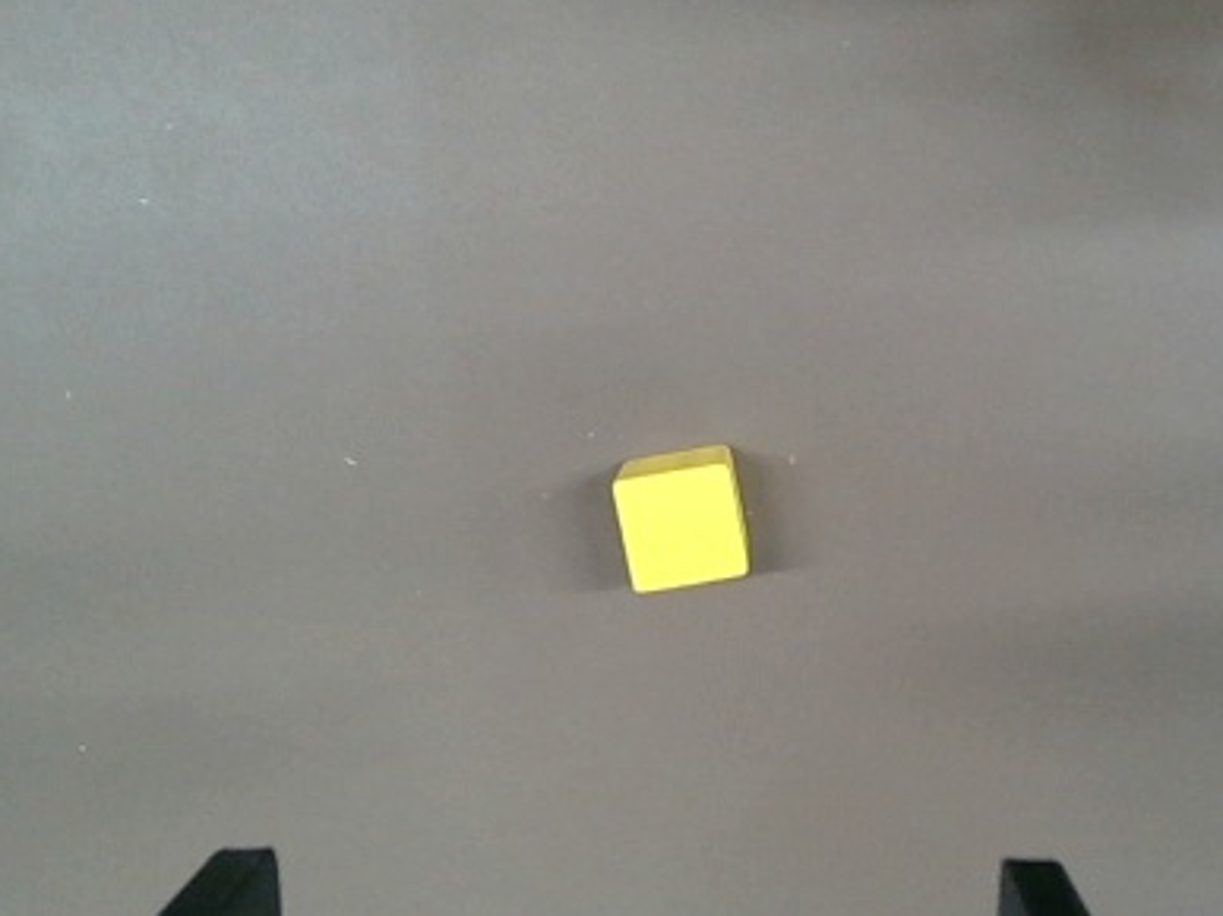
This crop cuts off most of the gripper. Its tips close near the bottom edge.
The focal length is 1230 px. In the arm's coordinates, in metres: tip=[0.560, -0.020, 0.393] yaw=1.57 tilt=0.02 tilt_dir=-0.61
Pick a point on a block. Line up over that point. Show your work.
Block: pixel (681, 519)
Spot straight below the gripper: (708, 475)
Offset right in the picture ≈ -0.011 m
Offset up in the picture ≈ -0.018 m
Picture right, in the arm's axes = (cos(yaw), sin(yaw)) = (cos(1.57), sin(1.57)) = (0.001, 1.000)
Picture up, in the arm's axes = (-sin(yaw), cos(yaw)) = (-1.000, 0.001)
Move = offset right * picture right + offset up * picture up = -0.011 * (0.001, 1.000) + (-0.018) * (-1.000, 0.001) = (0.018, -0.011) m
New position = tip + move = (0.560, -0.020) + (0.018, -0.011) = (0.578, -0.031) m
Distance to move = sqrt(0.018^2 + (-0.011)^2) = 0.021 m
Lined up already (within 0.02 m)? 0.021 >= 0.02, so no
